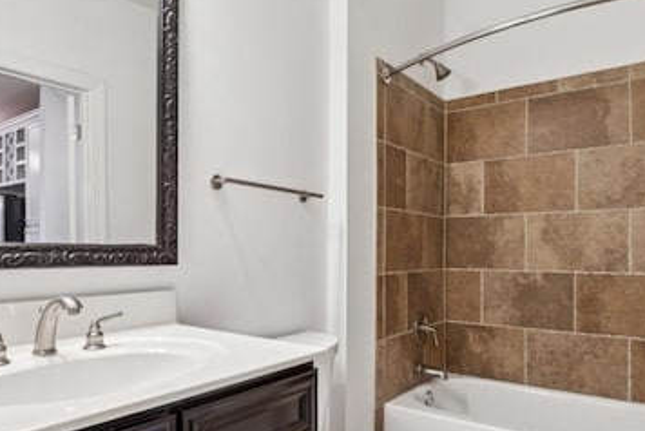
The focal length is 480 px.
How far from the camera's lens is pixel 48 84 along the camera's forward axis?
1.17m

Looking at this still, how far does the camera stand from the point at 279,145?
1.79 meters

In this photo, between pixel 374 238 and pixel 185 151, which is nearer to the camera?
pixel 185 151

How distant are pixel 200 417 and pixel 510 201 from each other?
2159 millimetres

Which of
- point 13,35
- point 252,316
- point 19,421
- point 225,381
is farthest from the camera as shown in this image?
point 252,316

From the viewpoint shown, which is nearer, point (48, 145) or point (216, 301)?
point (48, 145)

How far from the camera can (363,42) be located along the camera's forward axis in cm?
213

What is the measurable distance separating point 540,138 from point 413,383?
1370 millimetres

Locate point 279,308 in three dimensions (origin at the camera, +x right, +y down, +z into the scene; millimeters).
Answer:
(-158, 345, 1738)

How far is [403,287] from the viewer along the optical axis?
7.47 ft

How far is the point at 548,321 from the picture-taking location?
2.40m

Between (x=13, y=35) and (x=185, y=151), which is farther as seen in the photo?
(x=185, y=151)

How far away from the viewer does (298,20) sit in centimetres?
191

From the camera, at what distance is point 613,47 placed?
2.37 m

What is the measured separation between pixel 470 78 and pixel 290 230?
152 cm

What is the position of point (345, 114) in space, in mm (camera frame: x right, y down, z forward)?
(87, -396, 2004)

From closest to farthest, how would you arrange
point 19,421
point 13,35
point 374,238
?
point 19,421 < point 13,35 < point 374,238

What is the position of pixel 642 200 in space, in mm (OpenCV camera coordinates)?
(1433, -58, 2244)

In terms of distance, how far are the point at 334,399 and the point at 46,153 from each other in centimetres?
133

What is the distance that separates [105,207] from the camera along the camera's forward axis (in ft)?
4.09

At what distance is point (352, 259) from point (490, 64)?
1.42m

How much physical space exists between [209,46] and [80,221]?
2.27 ft

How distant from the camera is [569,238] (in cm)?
238
